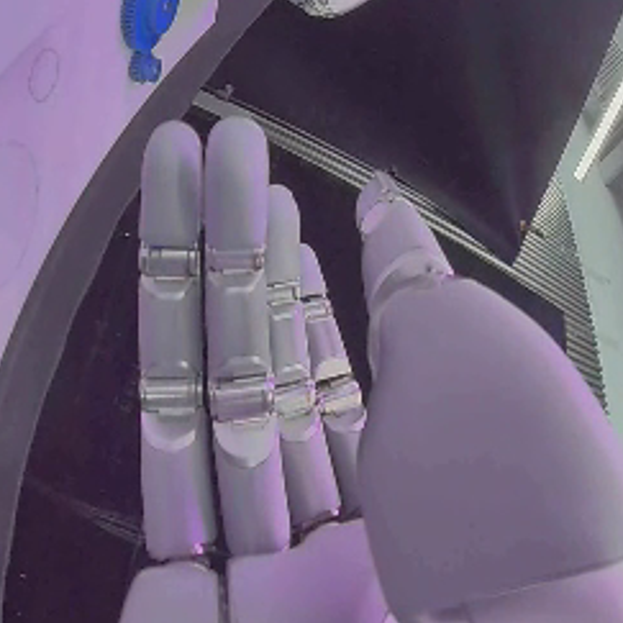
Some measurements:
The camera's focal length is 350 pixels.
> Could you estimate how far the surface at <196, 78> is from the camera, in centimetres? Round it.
37 cm
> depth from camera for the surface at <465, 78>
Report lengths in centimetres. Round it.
86 cm
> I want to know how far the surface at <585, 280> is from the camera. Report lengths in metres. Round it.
1.52 m
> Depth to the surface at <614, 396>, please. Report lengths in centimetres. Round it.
129 cm
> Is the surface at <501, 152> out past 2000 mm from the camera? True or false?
false
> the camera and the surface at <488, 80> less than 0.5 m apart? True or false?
false
